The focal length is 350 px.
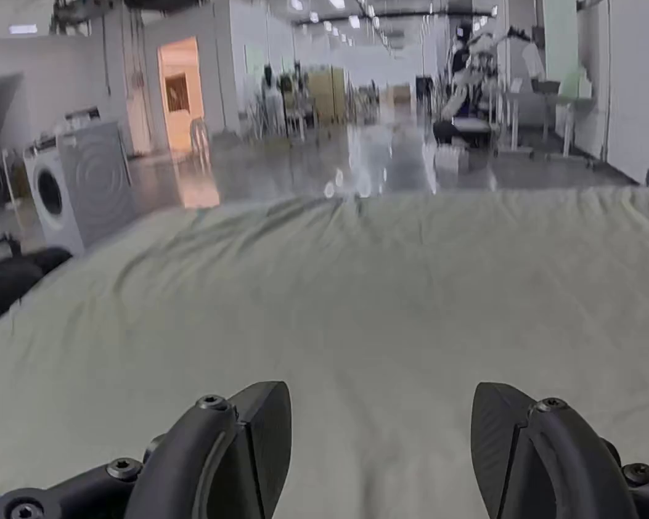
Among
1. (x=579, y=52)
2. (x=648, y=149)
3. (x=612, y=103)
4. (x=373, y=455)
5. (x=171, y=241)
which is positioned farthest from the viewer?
(x=579, y=52)

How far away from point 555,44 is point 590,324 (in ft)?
14.496

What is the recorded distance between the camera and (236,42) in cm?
610.0

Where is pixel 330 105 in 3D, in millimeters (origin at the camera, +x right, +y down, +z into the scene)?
(59, -3166, 6811)

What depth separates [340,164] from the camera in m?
3.851

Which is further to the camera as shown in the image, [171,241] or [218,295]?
[171,241]

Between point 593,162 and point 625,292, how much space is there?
137.31 inches

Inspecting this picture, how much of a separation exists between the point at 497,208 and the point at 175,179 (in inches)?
175.67

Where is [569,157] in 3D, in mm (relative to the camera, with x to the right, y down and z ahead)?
(2695, -1120, 3133)

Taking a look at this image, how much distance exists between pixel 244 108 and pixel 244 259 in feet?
22.298

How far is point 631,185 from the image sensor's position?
2166 millimetres

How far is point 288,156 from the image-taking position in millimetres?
4589

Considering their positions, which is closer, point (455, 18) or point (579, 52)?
point (579, 52)

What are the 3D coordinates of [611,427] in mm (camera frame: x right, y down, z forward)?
(270, 175, 240)

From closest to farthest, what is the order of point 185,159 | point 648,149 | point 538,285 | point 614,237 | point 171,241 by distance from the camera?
point 538,285
point 614,237
point 171,241
point 648,149
point 185,159

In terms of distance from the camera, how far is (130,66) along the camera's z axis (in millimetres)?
5957

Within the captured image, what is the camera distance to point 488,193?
0.893m

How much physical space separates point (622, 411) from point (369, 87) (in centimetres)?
744.6

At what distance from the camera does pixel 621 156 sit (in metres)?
2.316

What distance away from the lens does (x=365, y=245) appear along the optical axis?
692 millimetres

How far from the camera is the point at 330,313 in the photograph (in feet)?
1.653

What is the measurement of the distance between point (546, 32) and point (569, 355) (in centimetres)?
483.0

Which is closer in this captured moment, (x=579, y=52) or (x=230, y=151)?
(x=579, y=52)
